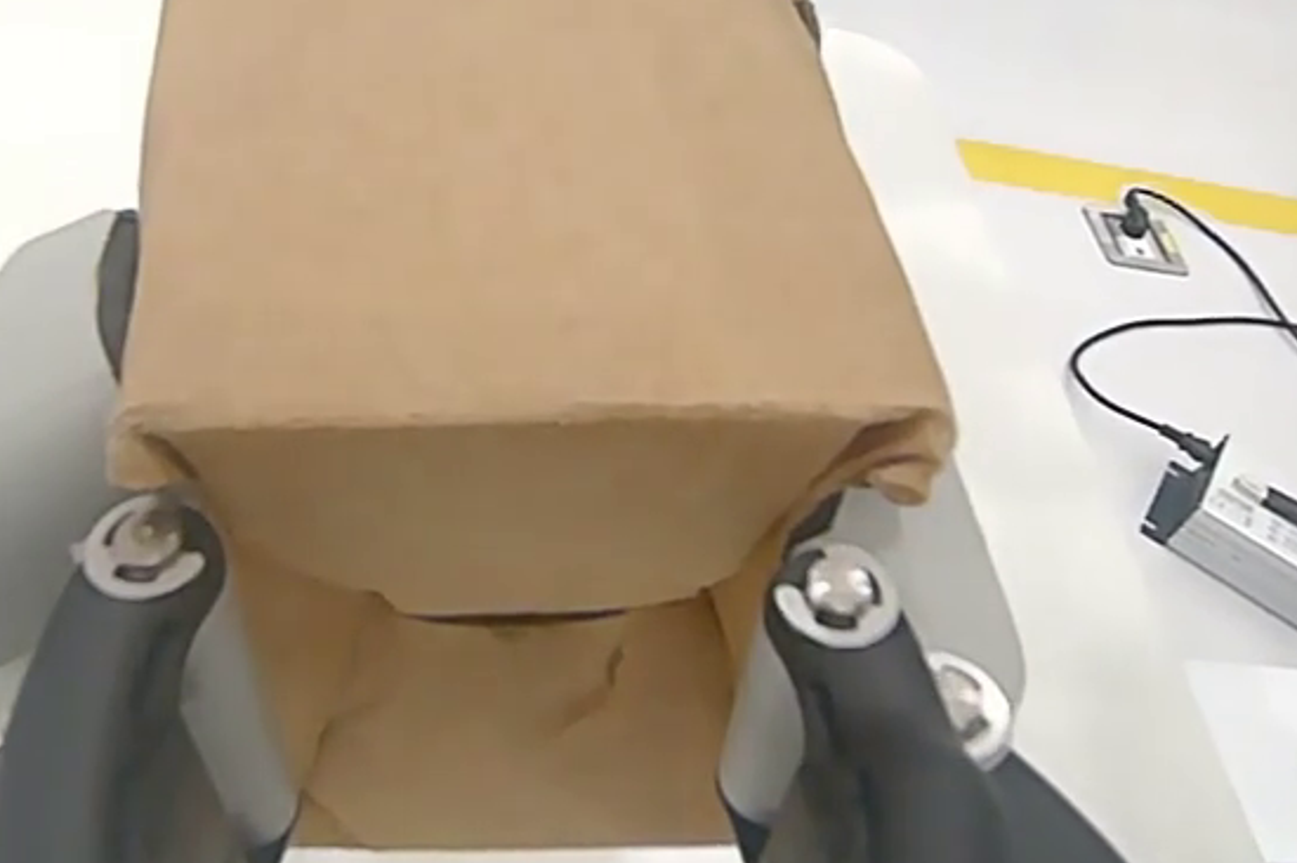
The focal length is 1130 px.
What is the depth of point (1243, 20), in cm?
214.8
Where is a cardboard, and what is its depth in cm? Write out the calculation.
Pixel: (527, 295)
Opposite edges: (125, 350), (946, 407)
Apparent size = sqrt((946 - 125)^2 + (407 - 350)^2) = 823 px
True size: about 7.0 cm
Depth = focal length * true size / apparent size = 1130 * 7.0 / 823 = 9.6 cm
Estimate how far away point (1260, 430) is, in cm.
134.8
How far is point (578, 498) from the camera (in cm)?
10.2
